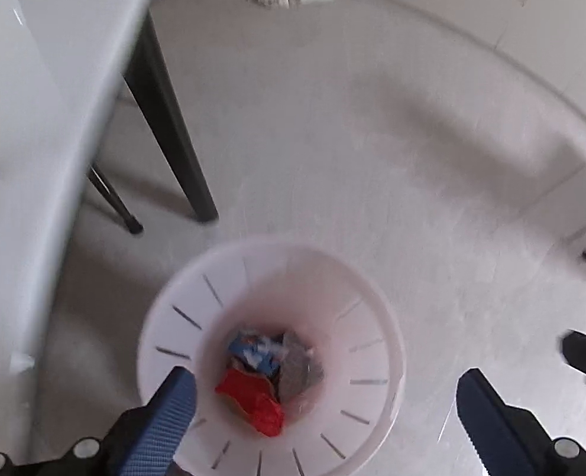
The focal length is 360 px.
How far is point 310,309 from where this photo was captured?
17.92 inches

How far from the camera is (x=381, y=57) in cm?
121.6

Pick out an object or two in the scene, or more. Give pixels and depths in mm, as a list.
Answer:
- red wrapper [252,399]: 450 mm
- white slotted trash bin [367,310]: 346 mm

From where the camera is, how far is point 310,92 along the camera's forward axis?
1.108m

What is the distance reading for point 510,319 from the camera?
34.12 inches

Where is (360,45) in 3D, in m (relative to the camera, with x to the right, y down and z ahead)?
(0.237, -0.745, 1.235)

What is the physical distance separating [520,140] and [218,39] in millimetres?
1177

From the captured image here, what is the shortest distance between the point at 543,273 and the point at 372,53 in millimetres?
980

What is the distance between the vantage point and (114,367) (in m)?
0.756

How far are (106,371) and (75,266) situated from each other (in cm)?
28.9

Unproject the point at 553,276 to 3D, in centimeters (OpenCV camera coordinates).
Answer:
(82.3, 10.0, 93.4)

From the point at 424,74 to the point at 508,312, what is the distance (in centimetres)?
89.7

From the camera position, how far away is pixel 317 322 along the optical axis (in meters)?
0.472

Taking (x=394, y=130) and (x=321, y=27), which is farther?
(x=321, y=27)

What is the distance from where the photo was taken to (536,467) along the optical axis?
53mm

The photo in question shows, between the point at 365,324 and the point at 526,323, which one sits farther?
the point at 526,323

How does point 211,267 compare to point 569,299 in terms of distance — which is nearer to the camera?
point 211,267

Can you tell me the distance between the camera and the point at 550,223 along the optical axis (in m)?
1.013
